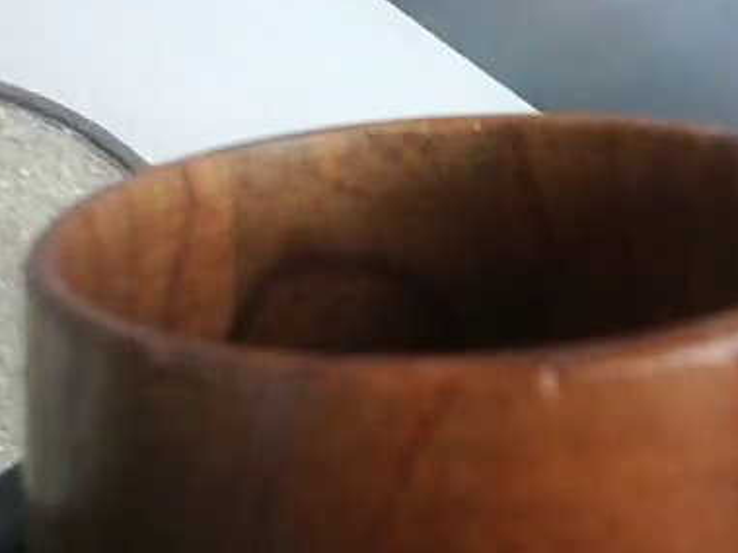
The distance between the camera and point (332, 331) comes out to 5 inches.
The distance between the lens and point (310, 8) is 20 inches.
The actual distance between point (267, 518) and point (166, 117) is close to 16 inches.
Between point (396, 158) and the wooden cup at (485, 489), the one more in the foreground is the wooden cup at (485, 489).
The image puts point (166, 117) at a depth of 18 inches.
The camera depth at point (367, 39) is 20 inches.
